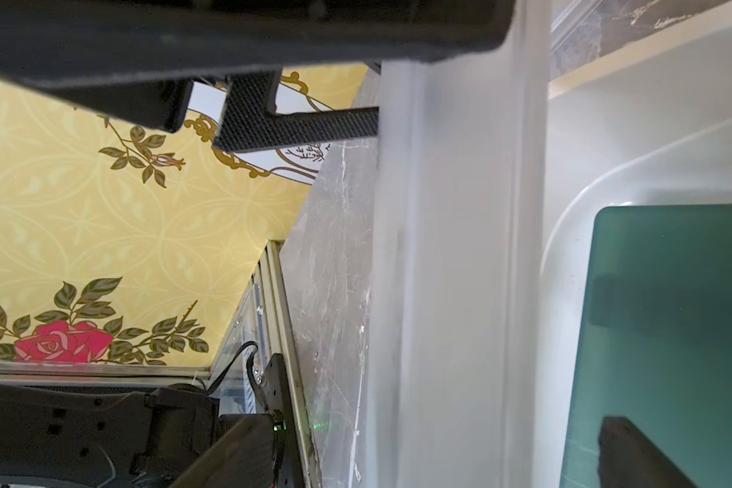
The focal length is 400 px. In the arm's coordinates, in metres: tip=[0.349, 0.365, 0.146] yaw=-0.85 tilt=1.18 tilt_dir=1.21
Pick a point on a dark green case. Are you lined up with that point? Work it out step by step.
Dark green case: pixel (678, 343)
Going straight down, the gripper lands at: (661, 440)
Offset right in the image ≈ 0.023 m
Offset up in the image ≈ 0.031 m
Image right, in the arm's axes = (cos(yaw), sin(yaw)) = (cos(-0.85), sin(-0.85)) = (0.660, -0.751)
Image up, in the arm's axes = (-sin(yaw), cos(yaw)) = (0.751, 0.660)
Move = offset right · image right + offset up · image up = 0.023 · (0.660, -0.751) + 0.031 · (0.751, 0.660) = (0.038, 0.003) m
Goal = tip + move = (0.349, 0.365) + (0.038, 0.003) = (0.387, 0.368) m
Distance to move = √(0.038² + 0.003²) = 0.038 m
Lined up (within 0.02 m)? 0.038 ≥ 0.02, so no
